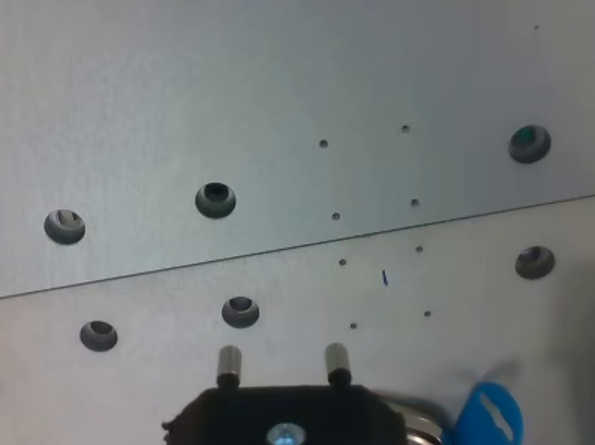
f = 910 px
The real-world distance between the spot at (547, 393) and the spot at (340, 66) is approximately 0.202 m.
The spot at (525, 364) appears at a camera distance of 0.455 m.
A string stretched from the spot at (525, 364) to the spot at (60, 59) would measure 0.264 m.
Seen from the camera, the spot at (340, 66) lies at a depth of 0.384 m.
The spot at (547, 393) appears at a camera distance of 0.464 m.
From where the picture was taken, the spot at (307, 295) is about 0.433 m away.
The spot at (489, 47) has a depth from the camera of 0.383 m.
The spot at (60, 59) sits 0.377 m from the camera.
